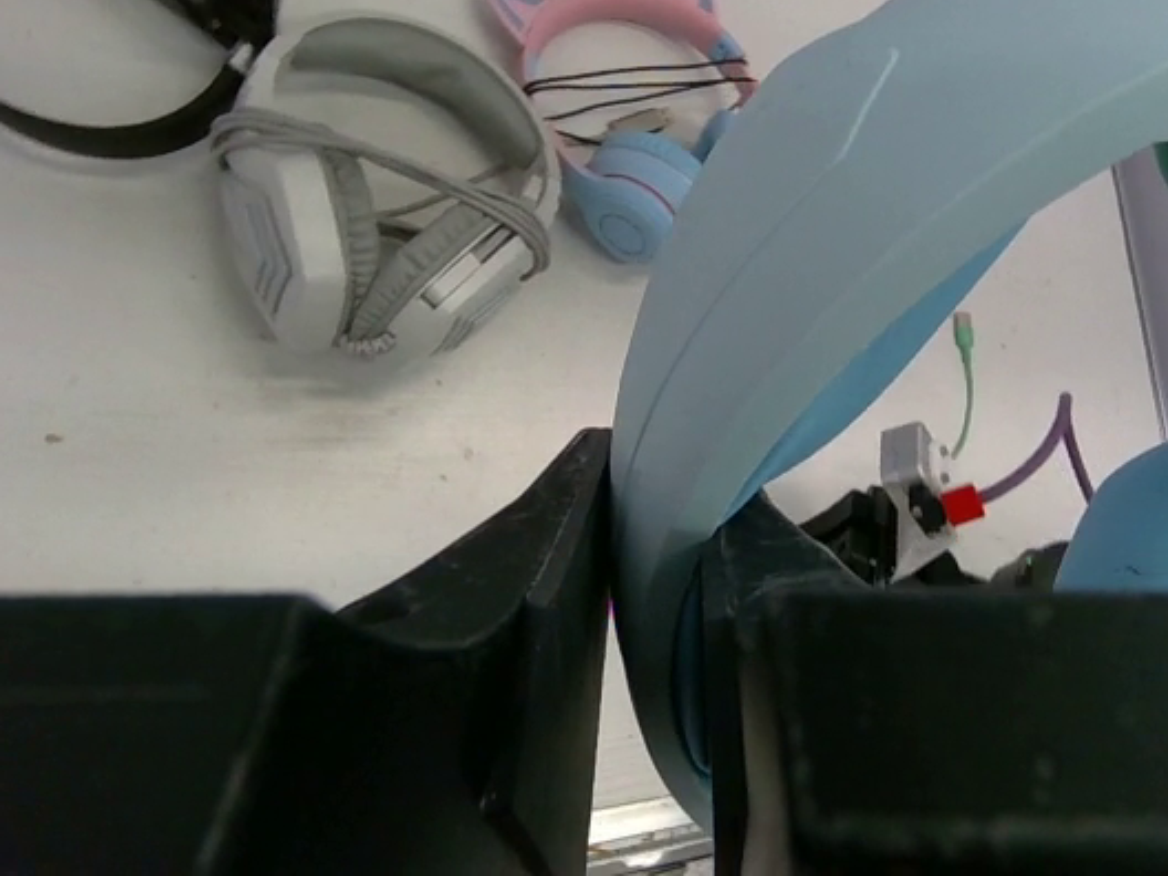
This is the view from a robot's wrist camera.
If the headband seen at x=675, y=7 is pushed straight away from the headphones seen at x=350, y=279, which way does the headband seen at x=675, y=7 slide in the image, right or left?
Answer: right
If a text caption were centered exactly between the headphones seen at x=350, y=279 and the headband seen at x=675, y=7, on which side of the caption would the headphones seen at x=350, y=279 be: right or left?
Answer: left
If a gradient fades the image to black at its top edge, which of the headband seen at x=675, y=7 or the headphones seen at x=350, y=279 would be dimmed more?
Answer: the headband
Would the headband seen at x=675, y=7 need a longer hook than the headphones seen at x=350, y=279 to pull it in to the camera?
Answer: yes
